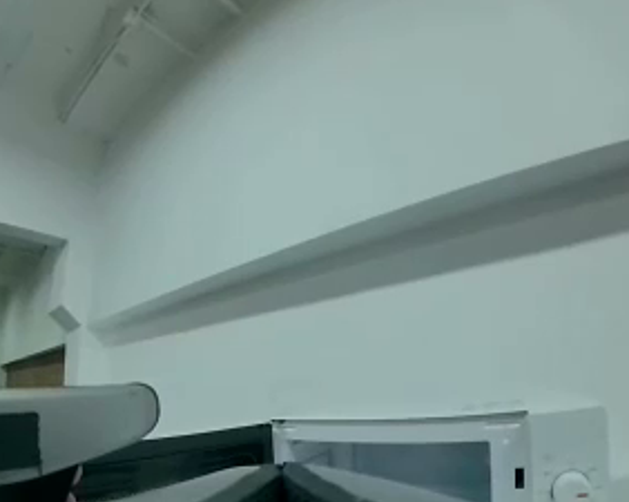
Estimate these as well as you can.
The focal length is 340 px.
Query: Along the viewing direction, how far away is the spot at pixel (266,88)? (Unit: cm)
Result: Approx. 133.5 centimeters.
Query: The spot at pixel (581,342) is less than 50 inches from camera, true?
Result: Yes.
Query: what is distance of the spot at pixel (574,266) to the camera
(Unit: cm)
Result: Approx. 71.3 centimeters.
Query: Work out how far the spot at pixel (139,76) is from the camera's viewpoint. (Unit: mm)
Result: Approx. 2017 millimeters.
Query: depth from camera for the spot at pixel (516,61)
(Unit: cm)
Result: Approx. 77.3 centimeters.
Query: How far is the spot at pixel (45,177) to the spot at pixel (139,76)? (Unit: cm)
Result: Approx. 97.7 centimeters.
